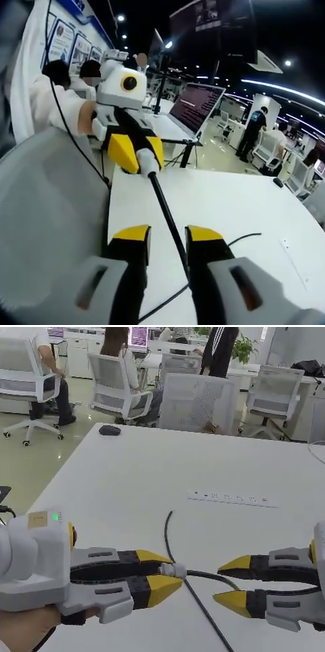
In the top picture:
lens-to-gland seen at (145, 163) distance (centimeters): 14.5
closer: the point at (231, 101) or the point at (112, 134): point at (112, 134)
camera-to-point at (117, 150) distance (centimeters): 15.0
